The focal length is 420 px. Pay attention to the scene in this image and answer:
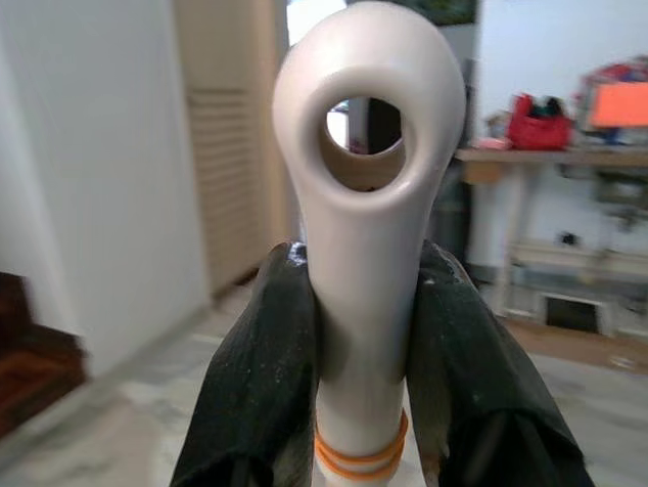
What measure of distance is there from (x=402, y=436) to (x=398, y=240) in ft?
0.194

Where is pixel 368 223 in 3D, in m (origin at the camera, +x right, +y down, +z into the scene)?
(0.007, -0.003, 0.063)

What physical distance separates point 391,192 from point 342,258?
1.3 cm

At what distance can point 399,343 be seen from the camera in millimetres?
79

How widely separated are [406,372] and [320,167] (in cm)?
4.7

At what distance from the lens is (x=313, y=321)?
0.217 ft

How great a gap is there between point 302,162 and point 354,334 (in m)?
0.032

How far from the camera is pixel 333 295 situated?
0.072m

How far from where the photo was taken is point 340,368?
0.268 feet

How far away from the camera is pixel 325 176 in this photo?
0.063 m

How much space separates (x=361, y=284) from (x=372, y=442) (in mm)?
47

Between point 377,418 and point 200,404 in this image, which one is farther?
point 377,418

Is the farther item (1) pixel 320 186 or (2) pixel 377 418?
(2) pixel 377 418

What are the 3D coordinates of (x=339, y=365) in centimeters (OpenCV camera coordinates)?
(0.3, 2.4, 8.1)

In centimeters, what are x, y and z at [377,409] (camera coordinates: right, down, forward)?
(1.1, 3.6, 8.9)

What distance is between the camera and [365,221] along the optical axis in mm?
63

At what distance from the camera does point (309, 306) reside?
2.68 inches

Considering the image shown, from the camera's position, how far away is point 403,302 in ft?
0.239

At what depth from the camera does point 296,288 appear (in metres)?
0.070
